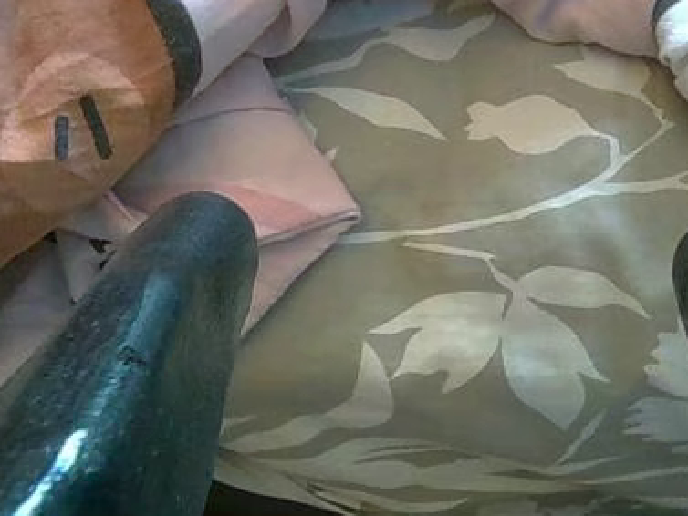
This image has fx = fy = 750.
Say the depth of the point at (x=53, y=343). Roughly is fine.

70 millimetres.

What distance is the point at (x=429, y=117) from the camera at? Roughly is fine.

253 millimetres.

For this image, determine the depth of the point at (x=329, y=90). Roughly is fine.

259 millimetres.

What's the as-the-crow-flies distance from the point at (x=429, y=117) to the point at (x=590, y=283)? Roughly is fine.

79 millimetres.

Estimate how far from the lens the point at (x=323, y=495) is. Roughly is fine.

373 millimetres.

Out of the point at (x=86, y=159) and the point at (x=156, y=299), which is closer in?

The point at (x=156, y=299).

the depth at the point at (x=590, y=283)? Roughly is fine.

233 millimetres.

